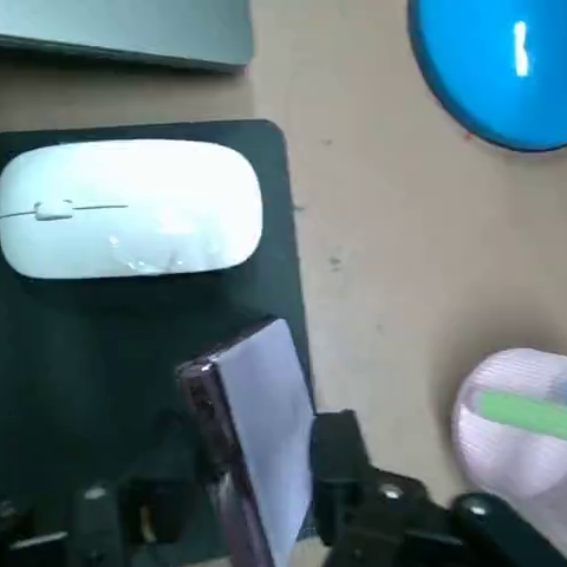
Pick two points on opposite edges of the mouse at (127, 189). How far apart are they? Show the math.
Real size ≈ 5.6 cm
Endpoints: (125, 139), (131, 275)
Size in pixels = √((131 − 125)² + (275 − 139)²) = 136 px
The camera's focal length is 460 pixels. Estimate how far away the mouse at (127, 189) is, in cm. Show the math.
Distance from the camera = focal length × real size ÷ size in pixels = 460 × 5.6 ÷ 136 = 18.9 cm
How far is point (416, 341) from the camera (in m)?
0.239
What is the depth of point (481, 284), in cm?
24.6
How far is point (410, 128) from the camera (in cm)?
23.9
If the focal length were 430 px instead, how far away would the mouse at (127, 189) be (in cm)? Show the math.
Distance from the camera = focal length × real size ÷ size in pixels = 430 × 5.6 ÷ 136 = 17.7 cm
